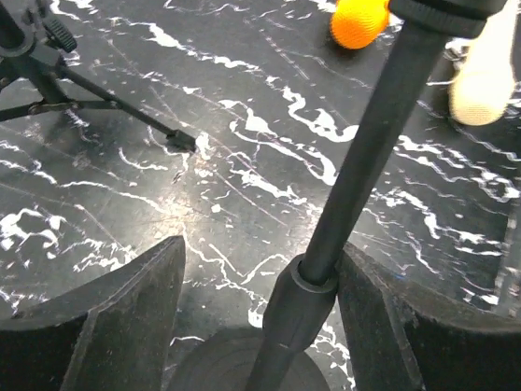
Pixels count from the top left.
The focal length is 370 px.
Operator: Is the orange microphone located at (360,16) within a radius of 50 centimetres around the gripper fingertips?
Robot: yes
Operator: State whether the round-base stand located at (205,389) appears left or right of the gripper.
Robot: Left.
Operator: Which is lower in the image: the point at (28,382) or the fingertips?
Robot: The point at (28,382).
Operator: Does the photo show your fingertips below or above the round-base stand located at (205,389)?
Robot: Above.
